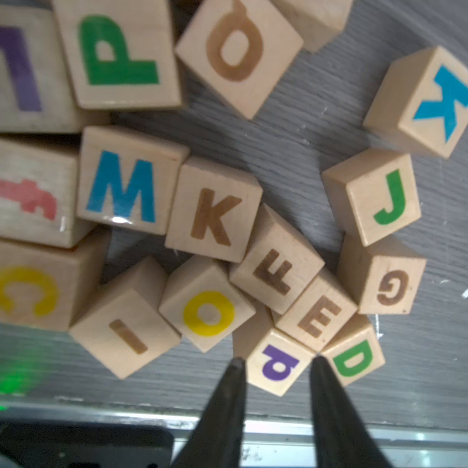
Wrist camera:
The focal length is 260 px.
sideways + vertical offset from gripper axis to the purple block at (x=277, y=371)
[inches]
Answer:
0.1 in to the right, then 0.9 in down
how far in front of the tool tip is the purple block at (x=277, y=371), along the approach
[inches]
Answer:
0.7 in
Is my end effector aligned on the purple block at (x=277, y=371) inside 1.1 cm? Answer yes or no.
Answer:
no
